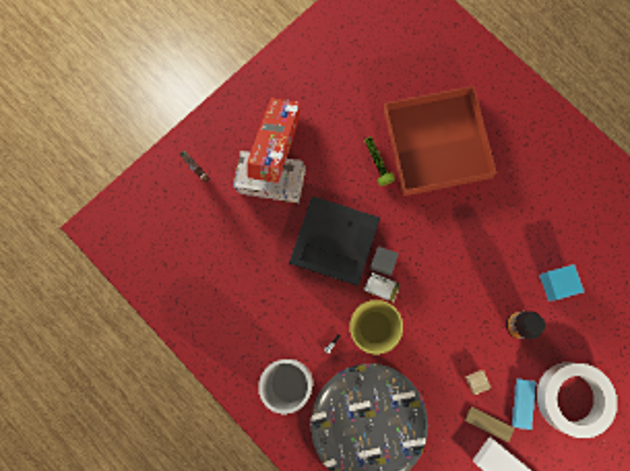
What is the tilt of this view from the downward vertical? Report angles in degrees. ~10°
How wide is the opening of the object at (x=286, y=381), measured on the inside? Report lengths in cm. ~7 cm
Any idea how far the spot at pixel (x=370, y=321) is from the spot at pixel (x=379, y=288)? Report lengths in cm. ~6 cm
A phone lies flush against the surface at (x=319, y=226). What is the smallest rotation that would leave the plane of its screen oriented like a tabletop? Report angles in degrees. ~0°
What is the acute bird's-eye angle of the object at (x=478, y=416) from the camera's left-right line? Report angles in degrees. ~27°
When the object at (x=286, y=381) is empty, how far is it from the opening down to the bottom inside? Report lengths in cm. ~8 cm
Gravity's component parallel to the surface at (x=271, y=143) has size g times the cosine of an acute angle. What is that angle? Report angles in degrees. ~61°
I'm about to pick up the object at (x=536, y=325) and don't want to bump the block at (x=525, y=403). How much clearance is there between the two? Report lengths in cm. ~6 cm
